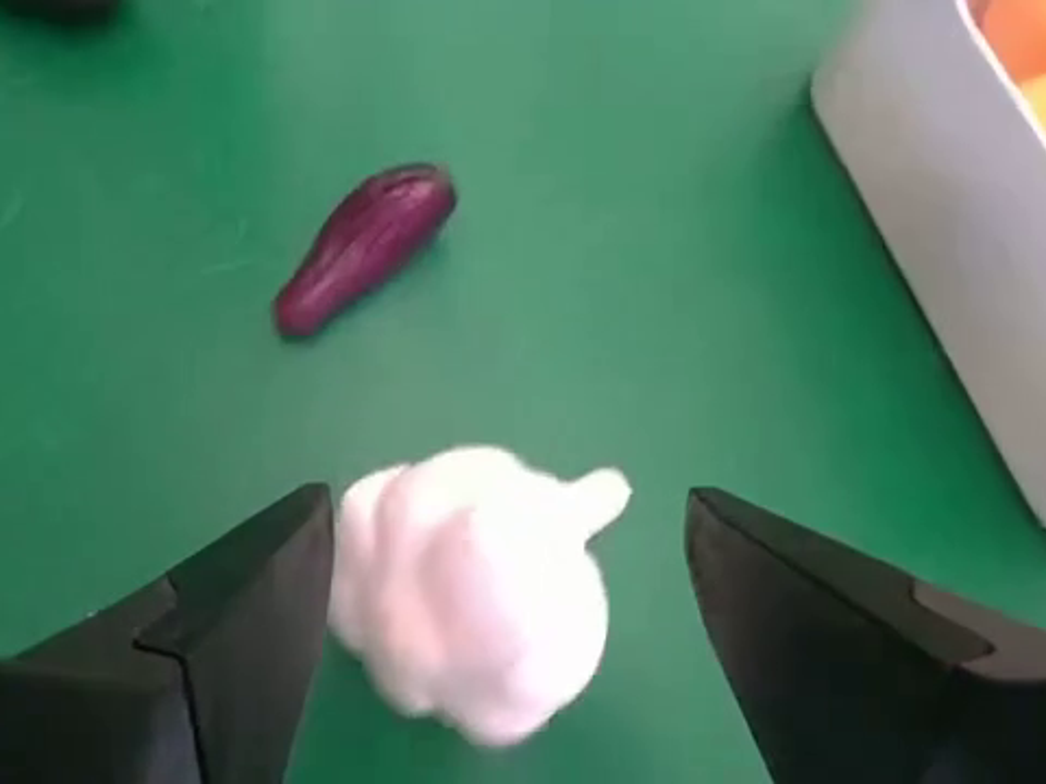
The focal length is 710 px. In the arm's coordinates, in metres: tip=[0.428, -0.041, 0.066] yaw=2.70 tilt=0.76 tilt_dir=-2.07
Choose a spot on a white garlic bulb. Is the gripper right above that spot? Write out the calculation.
White garlic bulb: pixel (478, 589)
Going straight down, the gripper lands at: (506, 531)
Offset right in the image ~ -0.006 m
Offset up in the image ~ -0.009 m
Image right, in the arm's axes = (cos(yaw), sin(yaw)) = (cos(2.70), sin(2.70)) = (-0.904, 0.427)
Image up, in the arm's axes = (-sin(yaw), cos(yaw)) = (-0.427, -0.904)
Move = offset right * image right + offset up * image up = -0.006 * (-0.904, 0.427) + (-0.009) * (-0.427, -0.904) = (0.009, 0.006) m
Target = tip + move = (0.428, -0.041) + (0.009, 0.006) = (0.437, -0.035) m
Distance to move = sqrt(0.009**2 + 0.006**2) = 0.011 m
Lined up (within 0.02 m)? 0.011 < 0.02, so yes
